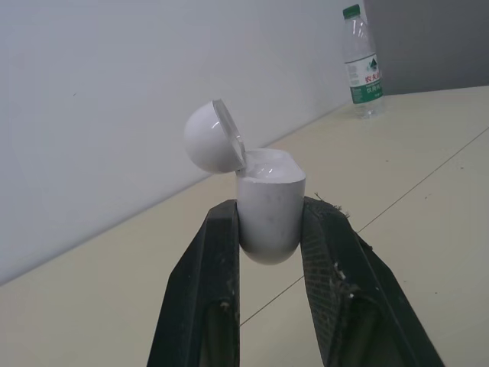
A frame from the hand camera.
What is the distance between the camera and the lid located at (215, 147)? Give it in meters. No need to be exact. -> approx. 0.08 m
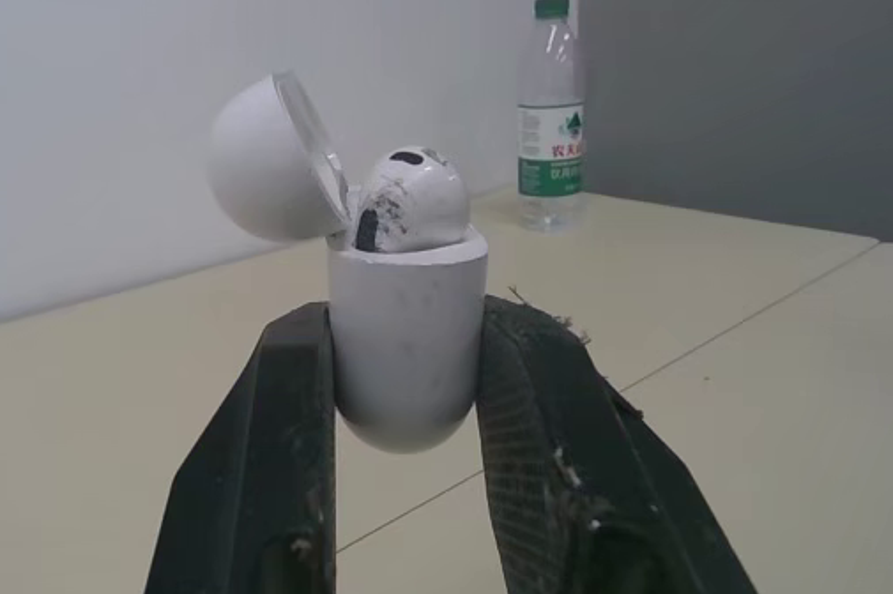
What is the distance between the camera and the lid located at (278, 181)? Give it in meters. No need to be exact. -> approx. 0.08 m
